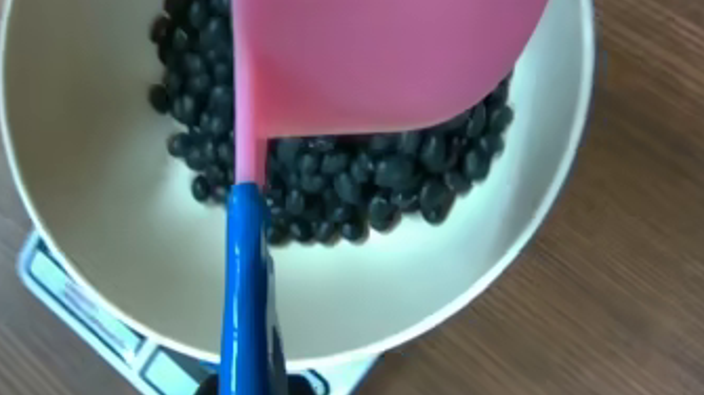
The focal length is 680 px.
**Question:** Point (536,322) or point (309,320), which one's closer?
(1) point (536,322)
(2) point (309,320)
**Answer:** 2

**Question:** which one closer to camera, point (606,185) or the bowl at (49,32)?
(1) point (606,185)
(2) the bowl at (49,32)
**Answer:** 2

**Question:** I'm checking: point (320,263) further than 480 millimetres from the camera?
(1) Yes
(2) No
**Answer:** 2

**Question:** Is point (7,104) in excess of 100 millimetres from the lens?
(1) Yes
(2) No
**Answer:** 1

**Question:** Check whether the distance from the camera to point (436,131) exceeds 480 millimetres.
(1) No
(2) Yes
**Answer:** 1

